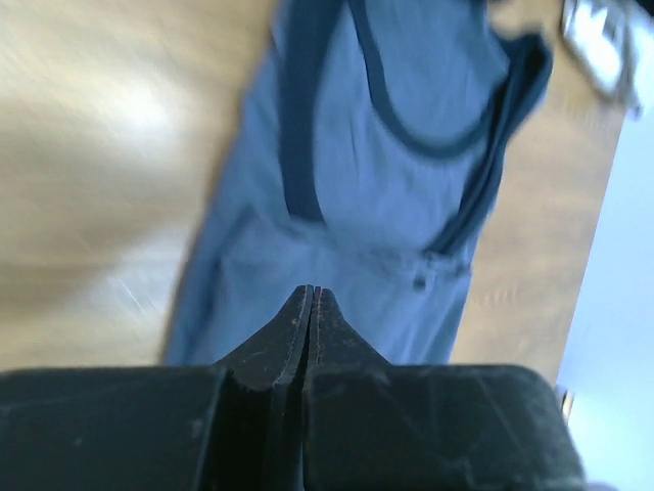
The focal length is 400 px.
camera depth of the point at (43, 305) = 6.1 inches
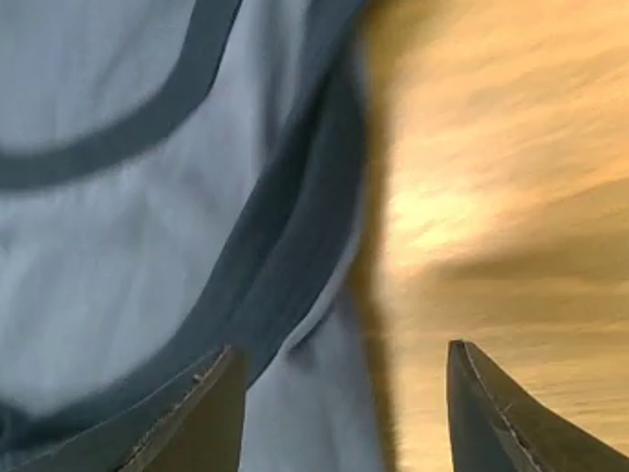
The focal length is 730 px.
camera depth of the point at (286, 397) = 8.5 inches
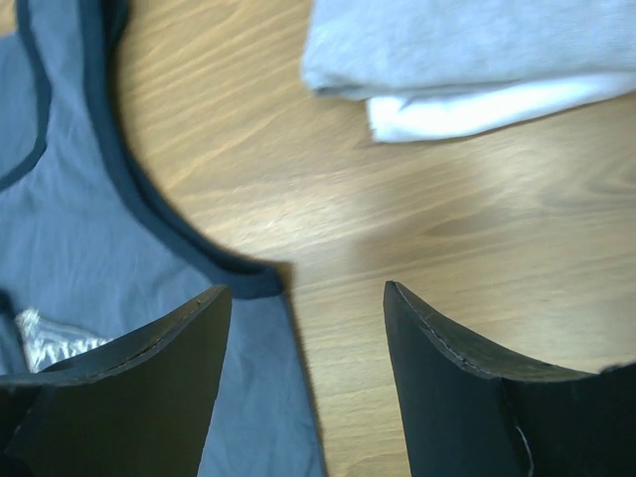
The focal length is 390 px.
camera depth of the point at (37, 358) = 13.0 inches
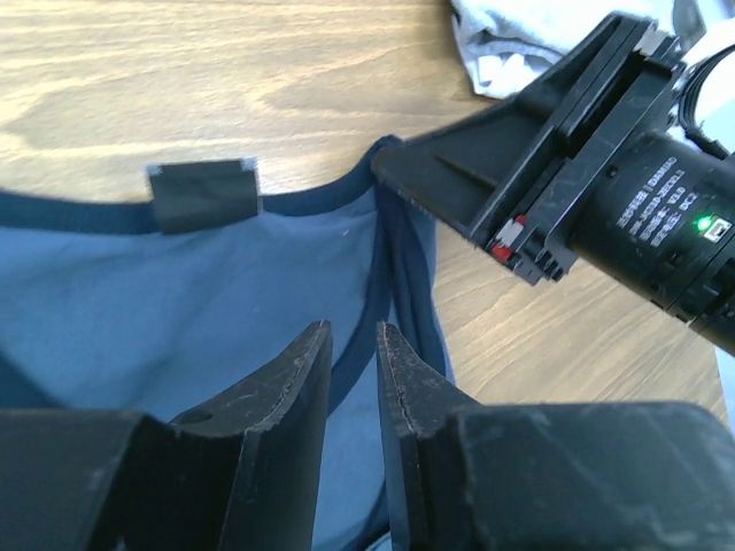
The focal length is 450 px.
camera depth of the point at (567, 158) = 6.9 inches
